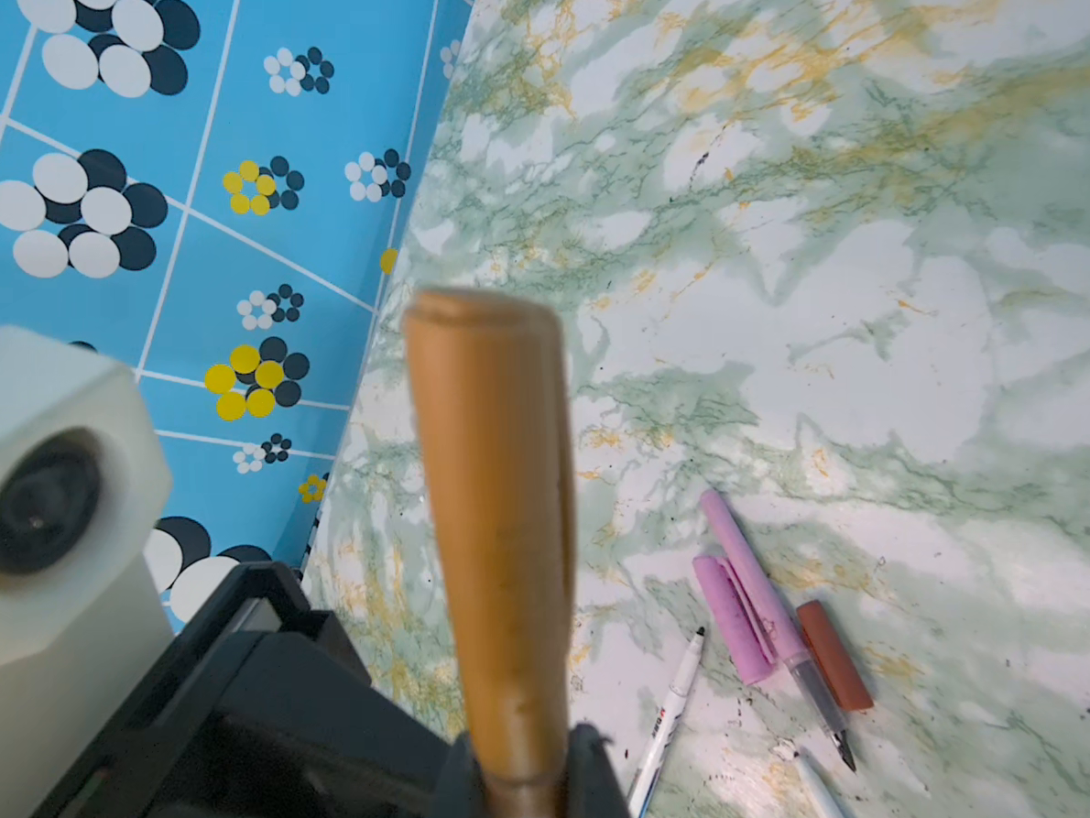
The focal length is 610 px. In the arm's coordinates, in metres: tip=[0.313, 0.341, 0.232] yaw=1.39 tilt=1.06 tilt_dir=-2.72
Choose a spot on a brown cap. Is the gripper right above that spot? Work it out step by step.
Brown cap: pixel (830, 653)
Spot straight below the gripper: (910, 684)
Error right in the picture ≈ -0.025 m
Error up in the picture ≈ 0.011 m
Picture right, in the arm's axes = (cos(yaw), sin(yaw)) = (cos(1.39), sin(1.39)) = (0.180, 0.984)
Picture up, in the arm's axes = (-sin(yaw), cos(yaw)) = (-0.984, 0.180)
Move = error right × picture right + error up × picture up = -0.025 × (0.180, 0.984) + 0.011 × (-0.984, 0.180) = (-0.015, -0.023) m
Target = tip + move = (0.313, 0.341) + (-0.015, -0.023) = (0.298, 0.318) m
Length of the move = √((-0.015)² + (-0.023)²) = 0.027 m
Lined up (within 0.02 m)? 0.027 ≥ 0.02, so no
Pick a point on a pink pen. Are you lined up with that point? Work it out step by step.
Pink pen: pixel (757, 630)
Spot straight below the gripper: (910, 684)
Error right in the picture ≈ -0.058 m
Error up in the picture ≈ 0.020 m
Picture right, in the arm's axes = (cos(yaw), sin(yaw)) = (cos(1.39), sin(1.39)) = (0.180, 0.984)
Picture up, in the arm's axes = (-sin(yaw), cos(yaw)) = (-0.984, 0.180)
Move = error right × picture right + error up × picture up = -0.058 × (0.180, 0.984) + 0.020 × (-0.984, 0.180) = (-0.030, -0.053) m
Target = tip + move = (0.313, 0.341) + (-0.030, -0.053) = (0.283, 0.288) m
Length of the move = √((-0.030)² + (-0.053)²) = 0.061 m
Lined up (within 0.02 m)? 0.061 ≥ 0.02, so no
